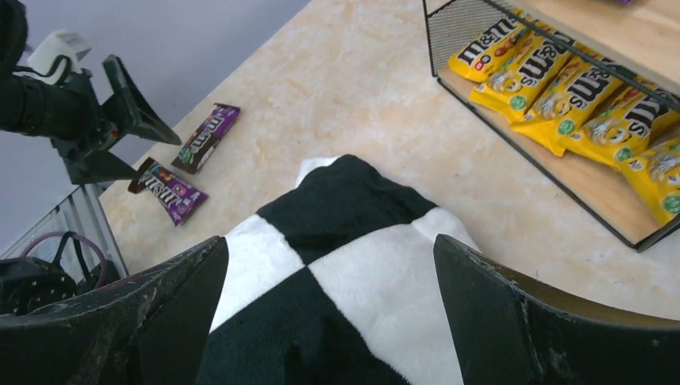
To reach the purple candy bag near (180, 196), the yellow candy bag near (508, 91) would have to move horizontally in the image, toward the left.
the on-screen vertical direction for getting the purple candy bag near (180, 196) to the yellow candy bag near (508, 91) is up
